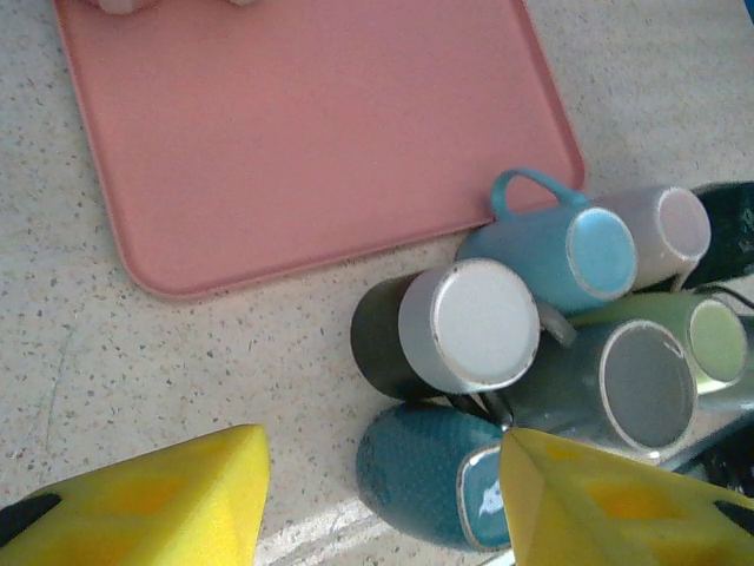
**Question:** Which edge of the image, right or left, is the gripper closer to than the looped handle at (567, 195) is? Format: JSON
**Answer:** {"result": "left"}

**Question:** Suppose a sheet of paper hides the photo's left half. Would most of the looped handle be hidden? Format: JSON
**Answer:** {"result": "no"}

